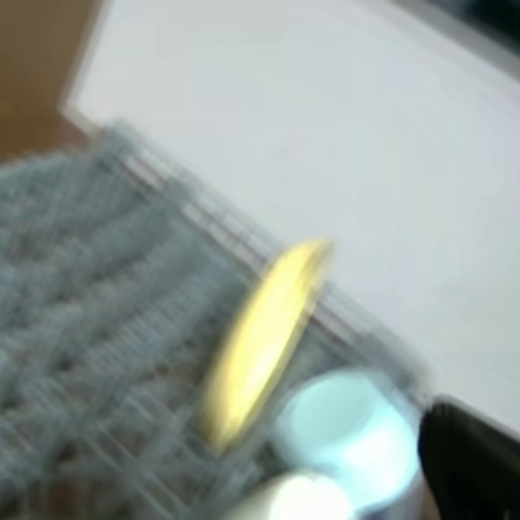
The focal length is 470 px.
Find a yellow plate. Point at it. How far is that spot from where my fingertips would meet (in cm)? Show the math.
Where the fingertips would meet: pixel (193, 427), depth: about 9.5 cm
Yellow plate: pixel (270, 322), depth: about 31.0 cm
Forward = object depth - fingertip depth = 31.0 - 9.5 = 21.5 cm
Right of the fingertips: about 4.8 cm
Down from the fingertips: about 0.7 cm
Total distance = sqrt(forward^2 + right^2 + down^2) = sqrt(21.5^2 + 4.8^2 + 0.7^2) = 22.0 cm
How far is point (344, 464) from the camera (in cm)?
34.5
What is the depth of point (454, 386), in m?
0.62
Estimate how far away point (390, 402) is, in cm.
36.7
